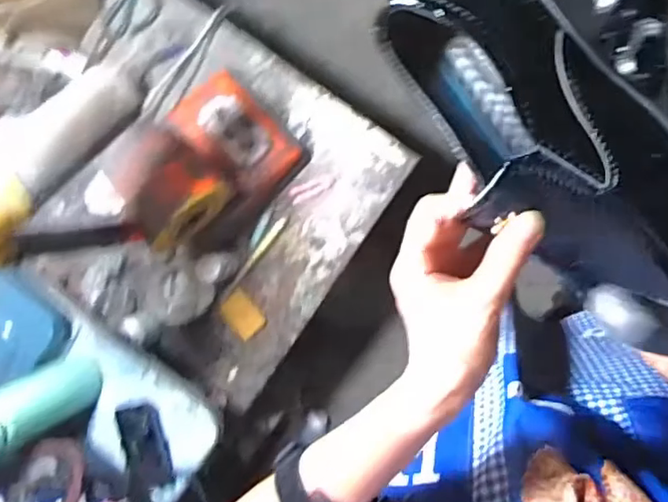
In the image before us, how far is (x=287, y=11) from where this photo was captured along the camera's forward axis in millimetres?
1309

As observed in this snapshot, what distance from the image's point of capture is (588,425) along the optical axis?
1.557 feet

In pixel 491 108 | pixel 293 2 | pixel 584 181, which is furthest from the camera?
pixel 293 2

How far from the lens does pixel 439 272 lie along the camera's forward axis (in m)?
0.321

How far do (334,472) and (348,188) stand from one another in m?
0.616

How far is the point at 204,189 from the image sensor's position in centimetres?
77.3

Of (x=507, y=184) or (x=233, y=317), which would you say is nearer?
(x=507, y=184)

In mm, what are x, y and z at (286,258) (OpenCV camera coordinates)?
(-75, 10, 960)

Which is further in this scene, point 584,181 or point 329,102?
point 329,102

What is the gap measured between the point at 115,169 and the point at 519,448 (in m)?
0.599

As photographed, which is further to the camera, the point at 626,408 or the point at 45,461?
the point at 45,461

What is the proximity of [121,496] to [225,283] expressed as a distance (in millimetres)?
343

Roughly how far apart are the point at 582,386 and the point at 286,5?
1051 millimetres

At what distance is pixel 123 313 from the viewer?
3.219 ft

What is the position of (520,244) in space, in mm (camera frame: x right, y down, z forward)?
(96, -4, 301)

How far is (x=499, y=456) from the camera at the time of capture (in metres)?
0.442

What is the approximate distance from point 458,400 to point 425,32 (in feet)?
2.136

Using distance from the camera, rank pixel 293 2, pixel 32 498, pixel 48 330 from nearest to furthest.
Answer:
pixel 32 498 < pixel 48 330 < pixel 293 2

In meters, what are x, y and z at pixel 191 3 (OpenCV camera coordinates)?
(-0.231, -0.404, 0.958)

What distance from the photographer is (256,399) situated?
3.360 ft

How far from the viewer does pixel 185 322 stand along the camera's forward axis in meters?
0.965

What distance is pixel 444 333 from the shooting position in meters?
0.323

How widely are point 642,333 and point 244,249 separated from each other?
78.9 cm
